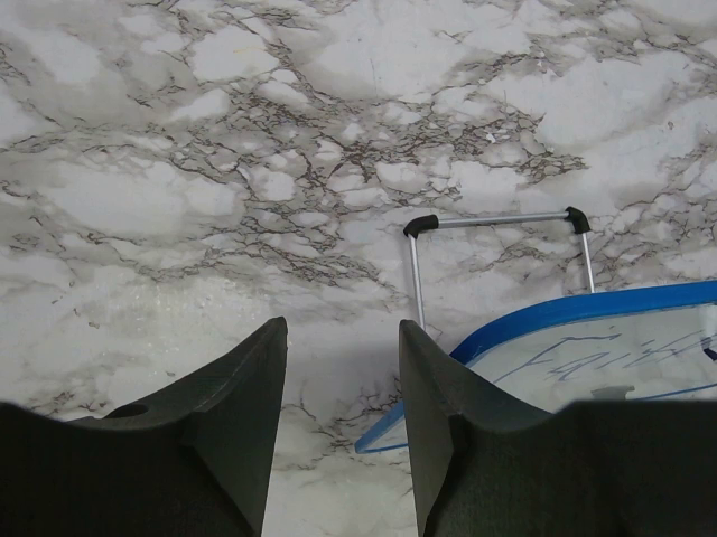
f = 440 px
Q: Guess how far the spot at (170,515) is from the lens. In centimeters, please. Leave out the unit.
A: 6.5
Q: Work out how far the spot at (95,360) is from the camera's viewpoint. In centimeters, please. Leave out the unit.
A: 26.1
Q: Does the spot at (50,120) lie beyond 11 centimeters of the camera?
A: Yes.
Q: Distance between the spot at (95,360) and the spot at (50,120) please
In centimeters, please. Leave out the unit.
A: 15.2
